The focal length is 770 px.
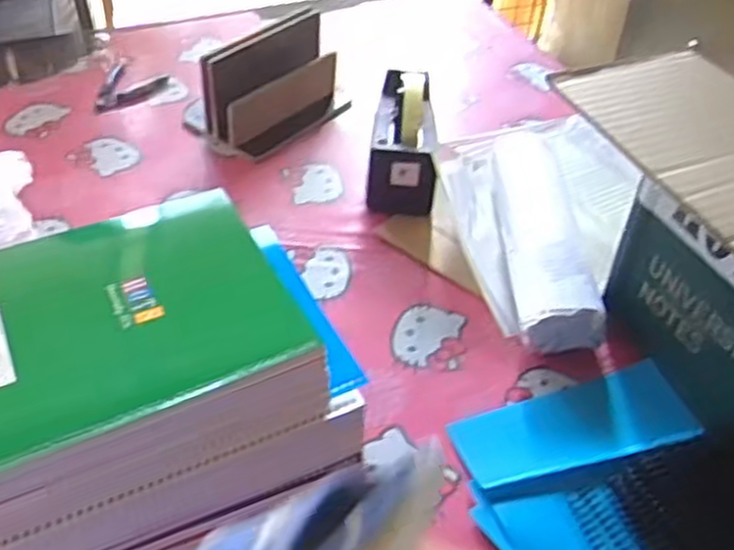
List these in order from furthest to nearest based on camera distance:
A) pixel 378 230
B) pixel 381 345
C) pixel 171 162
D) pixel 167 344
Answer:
pixel 171 162 → pixel 378 230 → pixel 381 345 → pixel 167 344

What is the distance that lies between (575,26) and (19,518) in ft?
7.03

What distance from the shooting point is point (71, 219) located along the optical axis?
33.85 inches

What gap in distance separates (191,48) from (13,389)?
686 millimetres

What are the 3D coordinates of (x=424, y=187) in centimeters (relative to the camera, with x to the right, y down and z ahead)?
(6.5, -10.1, 86.9)

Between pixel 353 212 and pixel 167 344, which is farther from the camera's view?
pixel 353 212

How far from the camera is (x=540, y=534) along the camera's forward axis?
61.9cm

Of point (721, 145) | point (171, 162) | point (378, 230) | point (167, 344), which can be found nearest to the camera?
point (721, 145)

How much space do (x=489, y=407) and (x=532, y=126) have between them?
1.516 feet

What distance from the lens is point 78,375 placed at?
0.68 meters

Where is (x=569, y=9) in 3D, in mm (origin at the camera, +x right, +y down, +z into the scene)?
(608, -798, 2245)

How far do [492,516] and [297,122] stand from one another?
0.60 metres

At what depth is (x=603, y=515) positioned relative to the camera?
0.64 meters

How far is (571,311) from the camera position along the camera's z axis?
71.7 cm

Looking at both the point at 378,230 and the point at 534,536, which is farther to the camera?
the point at 378,230

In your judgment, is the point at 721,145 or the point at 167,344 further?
the point at 167,344

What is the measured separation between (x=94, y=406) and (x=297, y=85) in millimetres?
510

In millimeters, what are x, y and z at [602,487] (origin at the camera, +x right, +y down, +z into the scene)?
(191, 171, 654)

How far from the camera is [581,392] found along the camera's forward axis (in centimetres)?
73.0

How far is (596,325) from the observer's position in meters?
0.72

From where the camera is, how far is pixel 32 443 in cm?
66.4

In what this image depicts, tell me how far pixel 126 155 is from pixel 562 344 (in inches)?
22.56

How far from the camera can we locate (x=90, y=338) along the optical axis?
677mm
